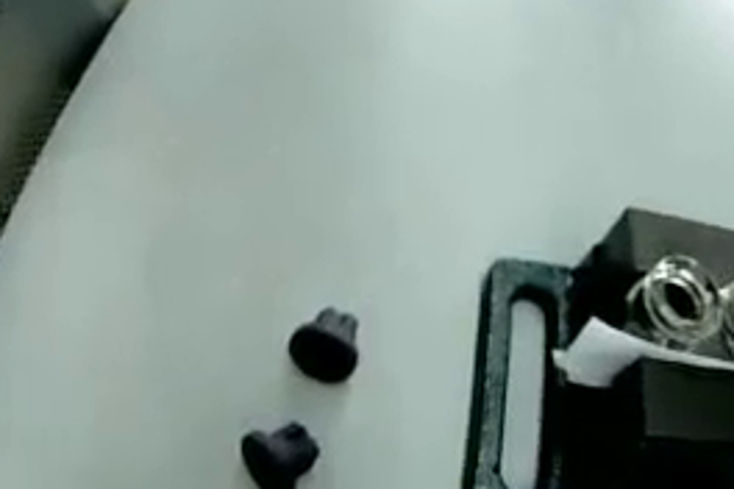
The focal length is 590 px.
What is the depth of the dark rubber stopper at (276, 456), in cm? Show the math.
Physical size ≈ 1.8 cm
Edges: (253, 480), (304, 429)
Size in the image = √((304 - 253)² + (480 - 429)²) = 72 px
Distance from the camera = focal length · physical size / size in the image = 590 · 1.8 / 72 = 14.8 cm
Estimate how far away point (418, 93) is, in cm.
21.3
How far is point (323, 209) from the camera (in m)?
0.188
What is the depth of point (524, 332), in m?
0.162
